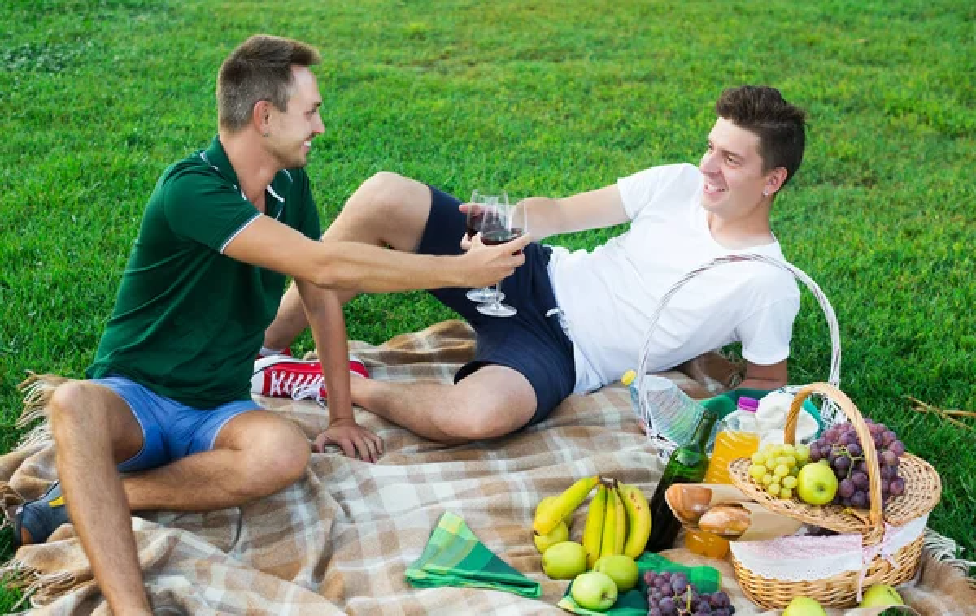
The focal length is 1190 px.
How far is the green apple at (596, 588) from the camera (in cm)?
388.1
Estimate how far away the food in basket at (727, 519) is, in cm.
392.6
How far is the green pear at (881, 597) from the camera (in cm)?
391.7
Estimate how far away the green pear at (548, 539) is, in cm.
434.4
